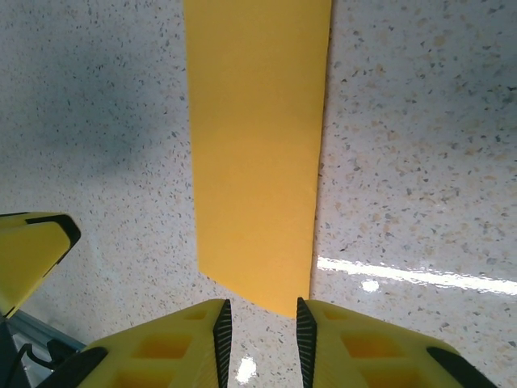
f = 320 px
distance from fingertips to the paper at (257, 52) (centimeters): 14
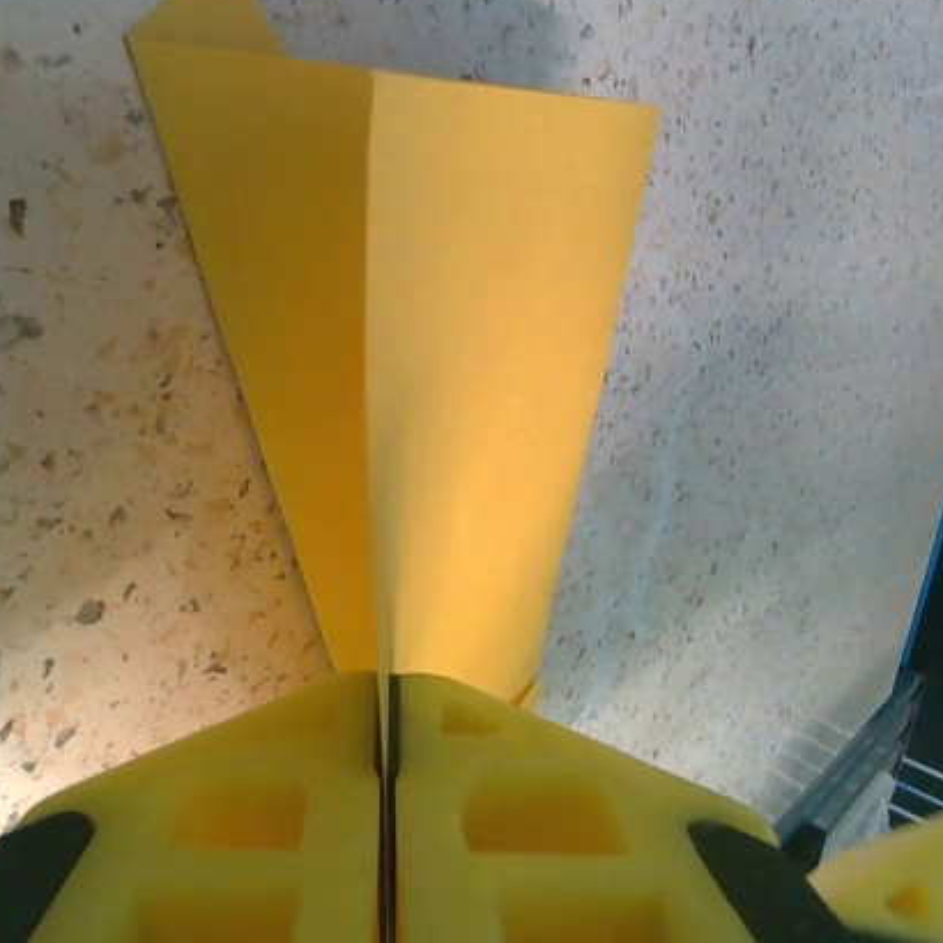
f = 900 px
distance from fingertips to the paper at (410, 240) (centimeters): 6
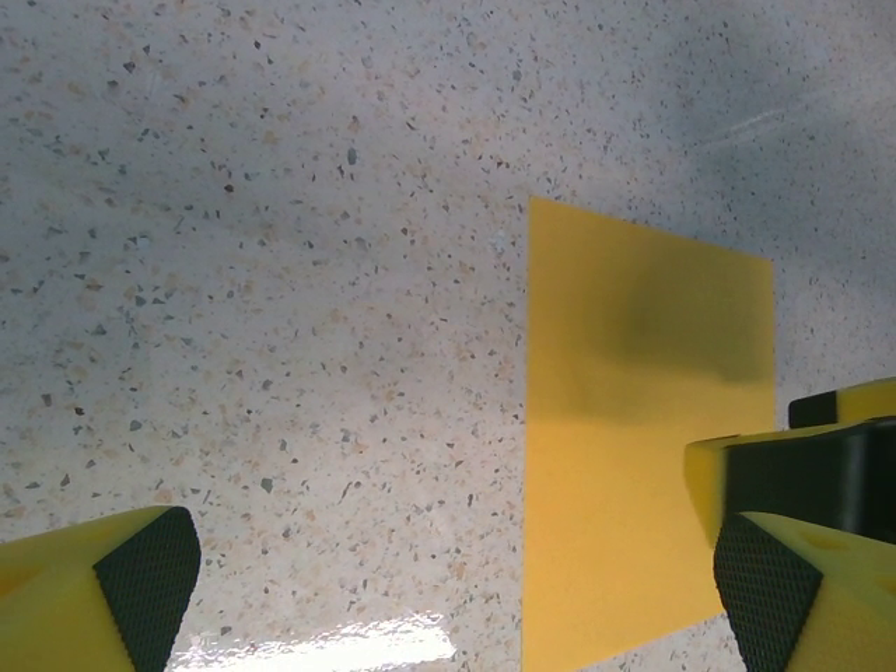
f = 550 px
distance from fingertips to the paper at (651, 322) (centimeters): 19
